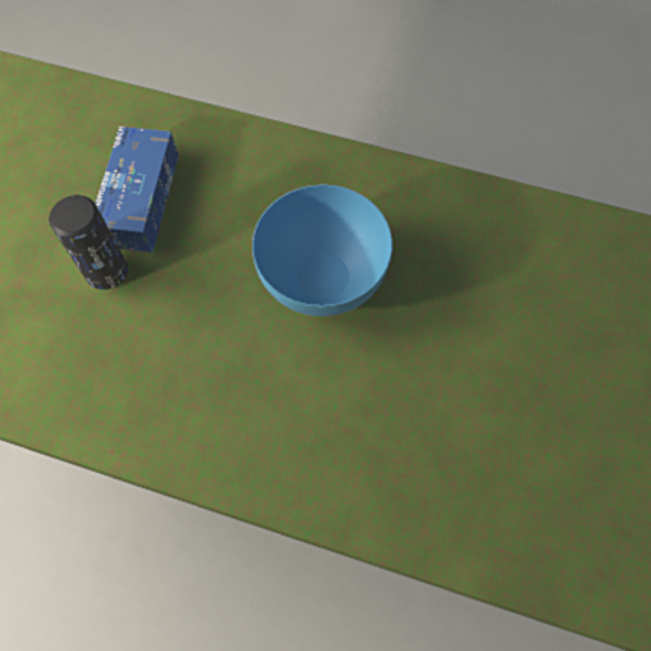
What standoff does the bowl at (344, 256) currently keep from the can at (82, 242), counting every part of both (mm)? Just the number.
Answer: 161
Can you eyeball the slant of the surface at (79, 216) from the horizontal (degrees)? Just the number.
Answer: 0
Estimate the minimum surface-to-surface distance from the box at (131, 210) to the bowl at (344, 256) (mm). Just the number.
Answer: 139
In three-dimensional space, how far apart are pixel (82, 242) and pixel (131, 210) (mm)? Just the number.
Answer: 108
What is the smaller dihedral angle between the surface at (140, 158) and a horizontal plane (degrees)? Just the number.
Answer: 0
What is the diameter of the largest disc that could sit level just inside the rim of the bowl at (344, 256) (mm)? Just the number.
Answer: 155
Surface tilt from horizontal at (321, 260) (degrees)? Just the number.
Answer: 1
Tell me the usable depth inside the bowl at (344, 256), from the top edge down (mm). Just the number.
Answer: 79
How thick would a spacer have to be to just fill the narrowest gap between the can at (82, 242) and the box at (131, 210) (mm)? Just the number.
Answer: 7
